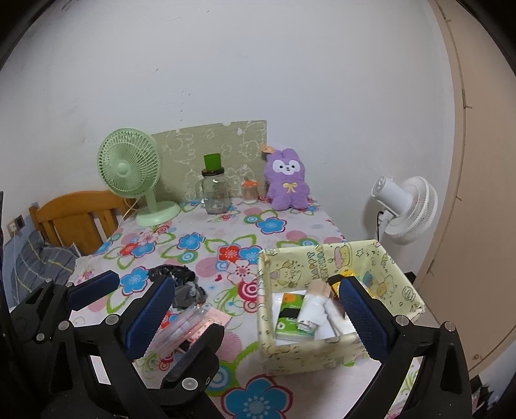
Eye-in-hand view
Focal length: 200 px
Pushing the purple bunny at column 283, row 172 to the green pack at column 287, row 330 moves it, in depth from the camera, closer
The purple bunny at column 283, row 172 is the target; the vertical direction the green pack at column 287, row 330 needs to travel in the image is up.
